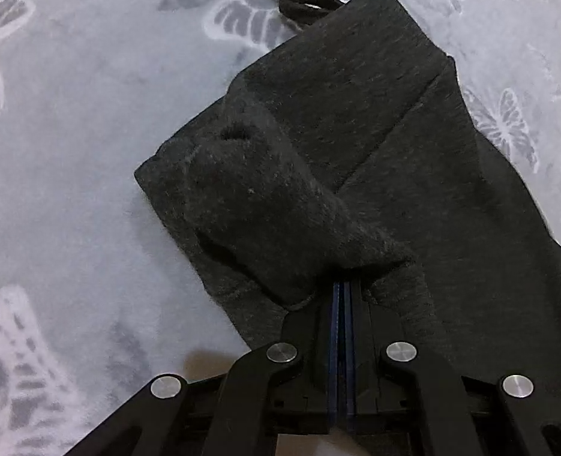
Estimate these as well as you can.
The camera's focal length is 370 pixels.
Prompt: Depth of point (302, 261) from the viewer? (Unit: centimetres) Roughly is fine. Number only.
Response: 12

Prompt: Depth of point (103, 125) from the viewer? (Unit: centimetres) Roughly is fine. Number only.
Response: 13

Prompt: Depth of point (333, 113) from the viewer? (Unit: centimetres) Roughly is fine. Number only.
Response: 15

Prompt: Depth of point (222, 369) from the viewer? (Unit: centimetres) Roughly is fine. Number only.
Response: 13

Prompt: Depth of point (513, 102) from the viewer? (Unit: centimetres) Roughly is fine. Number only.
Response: 27

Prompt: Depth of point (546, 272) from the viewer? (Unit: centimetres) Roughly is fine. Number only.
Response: 21

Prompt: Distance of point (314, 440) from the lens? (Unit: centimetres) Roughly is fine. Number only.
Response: 14

